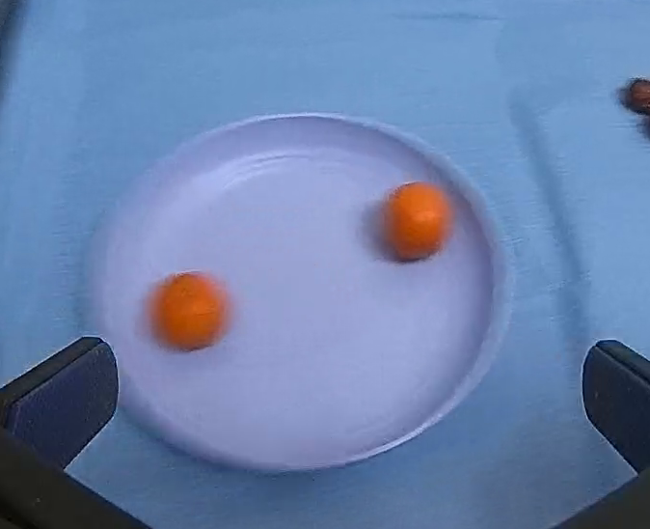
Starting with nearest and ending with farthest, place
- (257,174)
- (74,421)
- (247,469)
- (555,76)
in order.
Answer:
(74,421)
(247,469)
(257,174)
(555,76)

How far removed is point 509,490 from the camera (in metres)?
0.301

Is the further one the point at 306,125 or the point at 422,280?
the point at 306,125

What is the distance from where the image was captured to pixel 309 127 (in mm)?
390

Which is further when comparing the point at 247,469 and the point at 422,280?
the point at 422,280

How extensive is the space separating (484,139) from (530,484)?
20.3 centimetres

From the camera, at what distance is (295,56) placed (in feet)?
1.491

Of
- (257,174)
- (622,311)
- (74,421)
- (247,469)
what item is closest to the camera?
(74,421)

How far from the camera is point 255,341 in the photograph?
34.3cm

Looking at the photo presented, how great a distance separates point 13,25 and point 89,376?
431mm

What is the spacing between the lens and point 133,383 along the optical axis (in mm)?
314

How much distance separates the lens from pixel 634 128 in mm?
406

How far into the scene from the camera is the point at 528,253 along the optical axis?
14.38 inches

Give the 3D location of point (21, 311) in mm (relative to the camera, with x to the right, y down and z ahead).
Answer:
(-158, 28, 351)

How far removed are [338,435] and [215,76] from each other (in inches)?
9.75

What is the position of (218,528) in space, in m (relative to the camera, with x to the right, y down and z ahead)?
(-0.047, 0.116, 0.299)

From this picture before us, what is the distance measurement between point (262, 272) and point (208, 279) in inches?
1.35

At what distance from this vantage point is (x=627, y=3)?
467 millimetres

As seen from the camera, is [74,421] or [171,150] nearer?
[74,421]

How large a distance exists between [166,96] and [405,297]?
205 mm

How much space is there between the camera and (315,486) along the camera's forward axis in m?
0.308

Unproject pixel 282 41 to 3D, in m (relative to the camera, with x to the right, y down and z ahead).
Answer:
(-0.029, -0.147, 0.462)

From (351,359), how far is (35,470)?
264 mm
